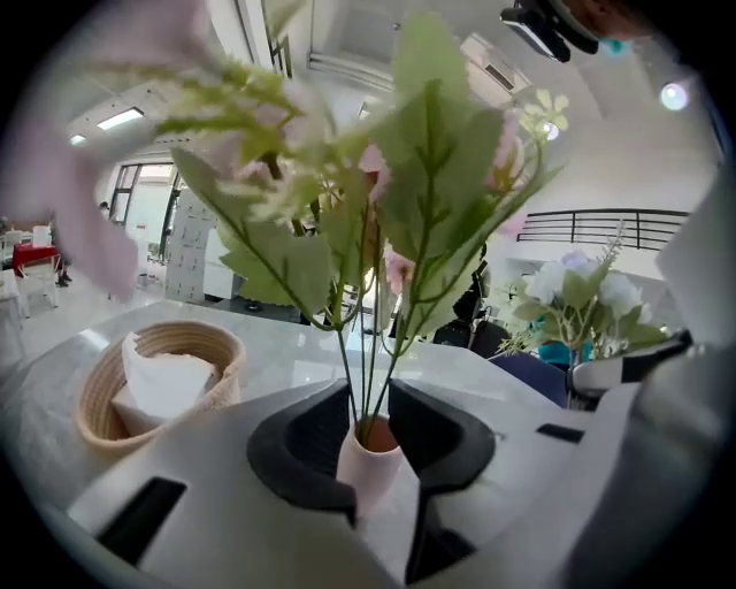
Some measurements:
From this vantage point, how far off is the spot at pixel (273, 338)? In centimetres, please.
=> approx. 41.2 cm
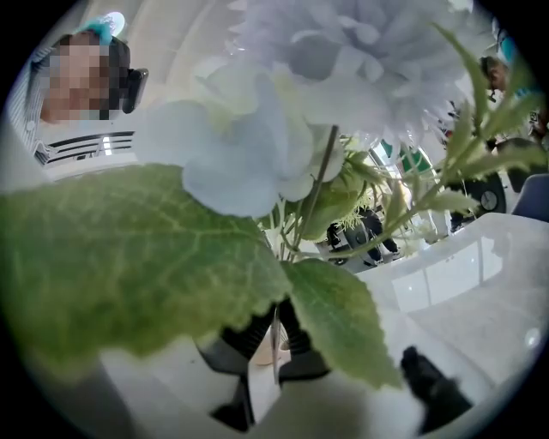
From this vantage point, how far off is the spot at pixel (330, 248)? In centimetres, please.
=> approx. 295.7 cm
